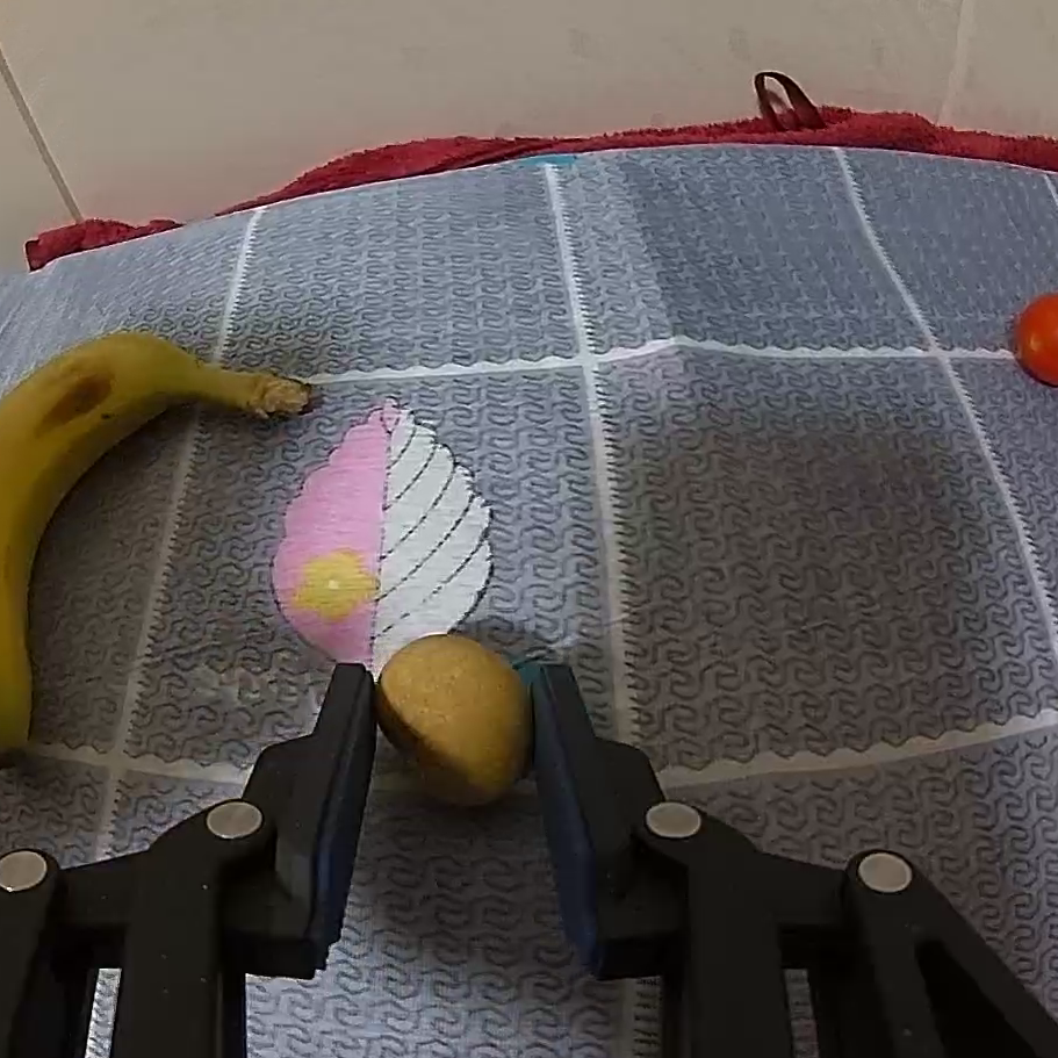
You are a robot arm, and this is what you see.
From the image, the width of the brown kiwi located at (455, 717) is estimated at 2.2 cm.
When the dark red towel located at (830, 129) and the banana located at (37, 496) are compared by distance to the camera, the closer is the banana.
The range from the camera to the brown kiwi located at (455, 717) is 10.8 cm.
